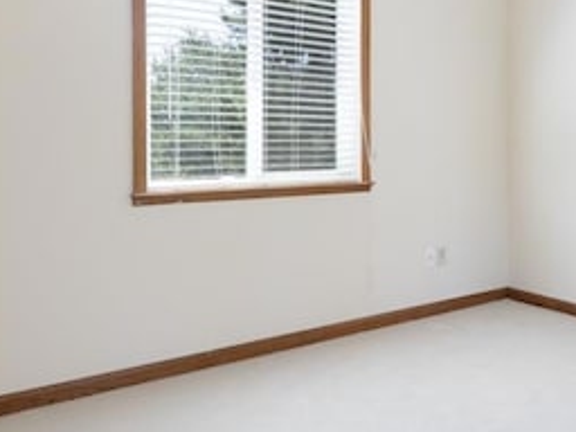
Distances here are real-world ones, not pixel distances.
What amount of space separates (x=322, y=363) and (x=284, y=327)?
14.1 inches

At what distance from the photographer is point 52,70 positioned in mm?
3253

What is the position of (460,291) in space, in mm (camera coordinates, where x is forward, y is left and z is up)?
(4527, -1142, -503)

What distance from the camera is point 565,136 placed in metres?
4.17

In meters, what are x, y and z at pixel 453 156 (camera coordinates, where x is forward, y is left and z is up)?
(4.41, -1.08, 0.39)

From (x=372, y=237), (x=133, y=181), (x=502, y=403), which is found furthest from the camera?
(x=372, y=237)

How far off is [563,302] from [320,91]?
206 centimetres

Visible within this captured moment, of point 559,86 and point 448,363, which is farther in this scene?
point 559,86

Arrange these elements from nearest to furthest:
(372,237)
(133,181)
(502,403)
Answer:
(502,403), (133,181), (372,237)

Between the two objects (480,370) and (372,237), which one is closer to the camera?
(480,370)

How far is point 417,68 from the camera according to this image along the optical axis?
4221mm

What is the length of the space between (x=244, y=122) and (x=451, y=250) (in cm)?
163

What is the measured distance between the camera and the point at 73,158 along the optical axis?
333cm

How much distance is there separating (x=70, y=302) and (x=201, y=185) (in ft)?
2.56

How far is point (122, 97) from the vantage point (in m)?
3.41

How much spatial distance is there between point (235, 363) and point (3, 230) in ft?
4.10

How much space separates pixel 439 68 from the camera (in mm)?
4308

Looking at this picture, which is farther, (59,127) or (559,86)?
(559,86)

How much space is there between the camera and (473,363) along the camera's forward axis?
347 cm

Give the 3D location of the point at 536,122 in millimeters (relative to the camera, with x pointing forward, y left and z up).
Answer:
(4393, -1659, 619)

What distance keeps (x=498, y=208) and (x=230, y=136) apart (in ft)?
6.51

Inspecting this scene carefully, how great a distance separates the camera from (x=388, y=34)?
4.10 meters

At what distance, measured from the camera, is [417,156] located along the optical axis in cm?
428
